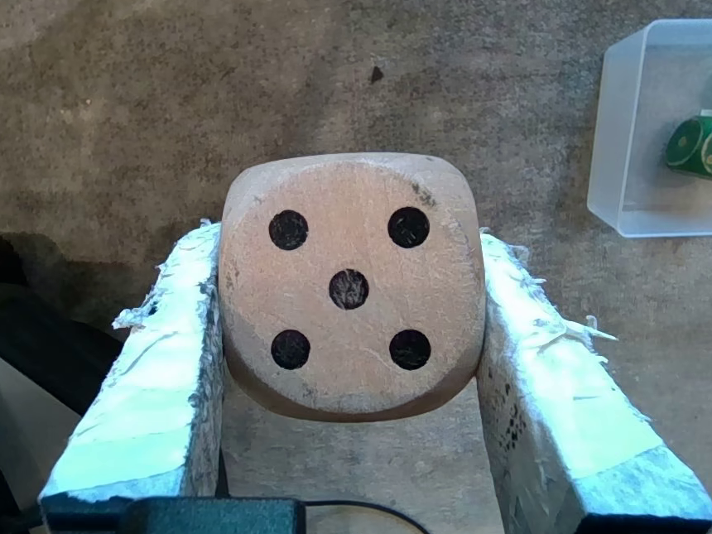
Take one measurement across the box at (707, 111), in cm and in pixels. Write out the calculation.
Real span ≈ 21.6 cm
Edge pixels: (705, 20), (710, 234)
Apparent span = √((710 - 705)² + (234 - 20)²) = 214 px
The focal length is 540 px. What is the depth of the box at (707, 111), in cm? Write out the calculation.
Distance = focal length · real span / apparent span = 540 · 21.6 / 214 = 54.5 cm
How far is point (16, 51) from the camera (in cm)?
52.4
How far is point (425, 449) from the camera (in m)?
0.683
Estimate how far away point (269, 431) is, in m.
0.665
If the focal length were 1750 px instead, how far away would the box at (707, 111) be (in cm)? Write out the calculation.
Distance = focal length · real span / apparent span = 1750 · 21.6 / 214 = 176.6 cm
